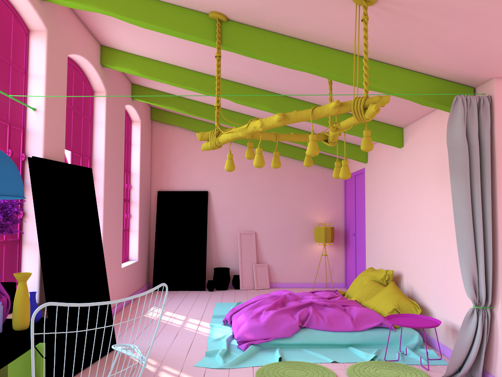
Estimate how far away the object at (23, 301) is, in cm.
301.6
